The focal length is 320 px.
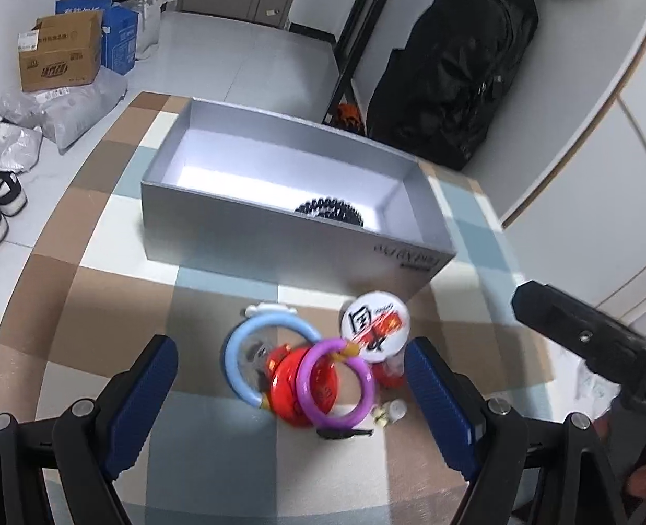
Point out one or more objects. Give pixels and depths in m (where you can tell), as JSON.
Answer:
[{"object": "black bag", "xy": [452, 69], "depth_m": 0.416}, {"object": "purple ring", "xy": [335, 382]}, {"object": "grey open box", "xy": [290, 236], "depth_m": 0.165}, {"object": "black bead bracelet", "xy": [332, 211]}, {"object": "light blue ring", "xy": [233, 349]}]

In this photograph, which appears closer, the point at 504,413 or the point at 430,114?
the point at 504,413

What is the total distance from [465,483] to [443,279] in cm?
16.5

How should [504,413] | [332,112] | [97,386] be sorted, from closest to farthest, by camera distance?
[504,413] → [97,386] → [332,112]

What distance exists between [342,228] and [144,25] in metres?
1.463

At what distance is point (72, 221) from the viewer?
164mm

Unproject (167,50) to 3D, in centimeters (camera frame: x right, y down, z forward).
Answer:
(-73.8, -105.4, 119.8)

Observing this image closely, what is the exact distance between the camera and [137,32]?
2.907 feet

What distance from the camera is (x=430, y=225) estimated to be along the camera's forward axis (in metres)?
0.214

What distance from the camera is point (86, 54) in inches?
23.67

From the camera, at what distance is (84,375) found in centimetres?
12.2

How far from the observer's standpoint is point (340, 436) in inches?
5.77

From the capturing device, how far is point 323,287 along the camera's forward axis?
20.5cm

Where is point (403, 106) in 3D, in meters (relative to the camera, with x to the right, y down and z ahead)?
(0.151, -0.276, 0.519)

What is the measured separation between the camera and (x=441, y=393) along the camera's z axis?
0.267 ft

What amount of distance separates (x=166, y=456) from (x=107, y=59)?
1263 mm

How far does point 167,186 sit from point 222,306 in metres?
0.077

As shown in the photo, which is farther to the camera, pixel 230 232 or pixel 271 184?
pixel 271 184
